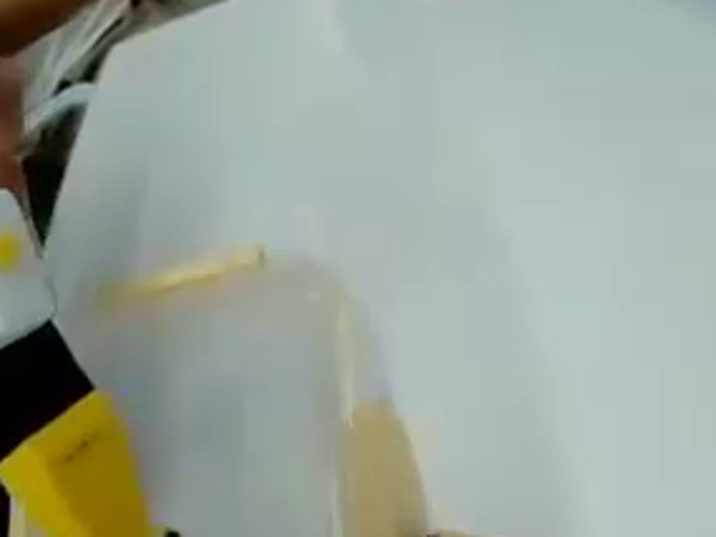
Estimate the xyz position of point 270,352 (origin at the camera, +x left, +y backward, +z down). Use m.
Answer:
(0.037, -0.222, 0.036)

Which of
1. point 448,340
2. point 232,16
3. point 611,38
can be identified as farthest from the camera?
point 232,16

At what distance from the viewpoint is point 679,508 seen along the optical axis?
0.152 m

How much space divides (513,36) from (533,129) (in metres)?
0.090

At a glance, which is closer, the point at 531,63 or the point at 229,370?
the point at 229,370

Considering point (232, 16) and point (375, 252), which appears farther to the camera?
point (232, 16)

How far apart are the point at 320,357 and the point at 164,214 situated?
0.442 feet

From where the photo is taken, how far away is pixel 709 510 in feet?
0.486

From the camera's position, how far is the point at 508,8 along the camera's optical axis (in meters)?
0.330

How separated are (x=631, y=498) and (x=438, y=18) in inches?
12.21

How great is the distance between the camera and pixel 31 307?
0.292ft

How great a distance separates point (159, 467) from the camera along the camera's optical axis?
0.202m

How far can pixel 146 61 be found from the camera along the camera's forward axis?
0.402m

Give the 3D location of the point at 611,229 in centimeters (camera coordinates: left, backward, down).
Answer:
(-11.4, -22.0, -1.9)

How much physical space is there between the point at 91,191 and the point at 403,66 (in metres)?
0.216

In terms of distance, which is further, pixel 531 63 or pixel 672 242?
pixel 531 63

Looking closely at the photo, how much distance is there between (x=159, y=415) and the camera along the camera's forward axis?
0.710ft

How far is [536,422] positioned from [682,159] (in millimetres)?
159

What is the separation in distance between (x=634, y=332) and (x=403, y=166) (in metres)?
0.136

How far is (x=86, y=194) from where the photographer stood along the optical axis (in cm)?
31.8

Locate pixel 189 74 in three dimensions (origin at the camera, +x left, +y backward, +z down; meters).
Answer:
(0.122, -0.368, -0.149)

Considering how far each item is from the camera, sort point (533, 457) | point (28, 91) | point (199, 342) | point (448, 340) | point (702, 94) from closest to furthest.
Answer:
point (533, 457) → point (448, 340) → point (199, 342) → point (702, 94) → point (28, 91)

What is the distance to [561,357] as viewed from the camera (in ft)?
0.638
